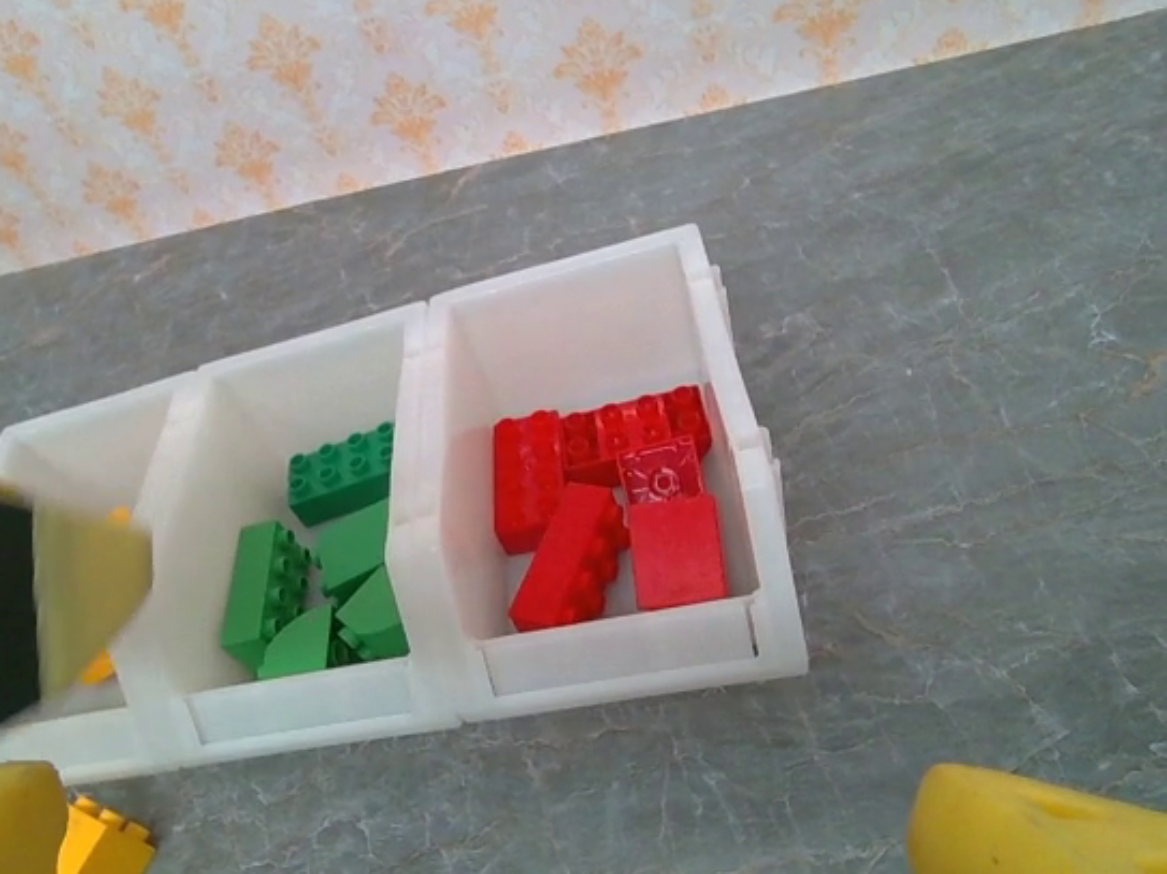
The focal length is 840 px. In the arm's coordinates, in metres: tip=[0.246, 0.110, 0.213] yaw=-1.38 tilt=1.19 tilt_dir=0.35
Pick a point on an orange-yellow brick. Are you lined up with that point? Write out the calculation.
Orange-yellow brick: pixel (104, 855)
Going straight down, the gripper lands: below the picture
Error right in the picture ≈ -0.225 m
Error up in the picture ≈ 0.068 m
Picture right, in the arm's axes = (cos(yaw), sin(yaw)) = (cos(-1.38), sin(-1.38)) = (0.190, -0.982)
Picture up, in the arm's axes = (-sin(yaw), cos(yaw)) = (0.982, 0.190)
Move = error right × picture right + error up × picture up = -0.225 × (0.190, -0.982) + 0.068 × (0.982, 0.190) = (0.024, 0.234) m
New position = tip + move = (0.246, 0.110) + (0.024, 0.234) = (0.270, 0.344) m
Length of the move = √(0.024² + 0.234²) = 0.235 m
Lined up (within 0.02 m)? 0.235 ≥ 0.02, so no
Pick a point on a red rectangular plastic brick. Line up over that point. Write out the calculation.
Red rectangular plastic brick: pixel (572, 570)
Going straight down, the gripper lands: below the picture
Error right in the picture ≈ -0.030 m
Error up in the picture ≈ 0.147 m
Picture right, in the arm's axes = (cos(yaw), sin(yaw)) = (cos(-1.38), sin(-1.38)) = (0.190, -0.982)
Picture up, in the arm's axes = (-sin(yaw), cos(yaw)) = (0.982, 0.190)
Move = error right × picture right + error up × picture up = -0.030 × (0.190, -0.982) + 0.147 × (0.982, 0.190) = (0.139, 0.057) m
New position = tip + move = (0.246, 0.110) + (0.139, 0.057) = (0.385, 0.167) m
Length of the move = √(0.139² + 0.057²) = 0.150 m
Lined up before moving (within 0.02 m)? 0.150 ≥ 0.02, so no
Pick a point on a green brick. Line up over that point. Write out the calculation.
Green brick: pixel (338, 479)
Going straight down, the gripper lands: below the picture
Error right in the picture ≈ -0.144 m
Error up in the picture ≈ 0.234 m
Picture right, in the arm's axes = (cos(yaw), sin(yaw)) = (cos(-1.38), sin(-1.38)) = (0.190, -0.982)
Picture up, in the arm's axes = (-sin(yaw), cos(yaw)) = (0.982, 0.190)
Move = error right × picture right + error up × picture up = -0.144 × (0.190, -0.982) + 0.234 × (0.982, 0.190) = (0.202, 0.186) m
New position = tip + move = (0.246, 0.110) + (0.202, 0.186) = (0.448, 0.296) m
Length of the move = √(0.202² + 0.186²) = 0.275 m
Lined up before moving (within 0.02 m)? 0.275 ≥ 0.02, so no
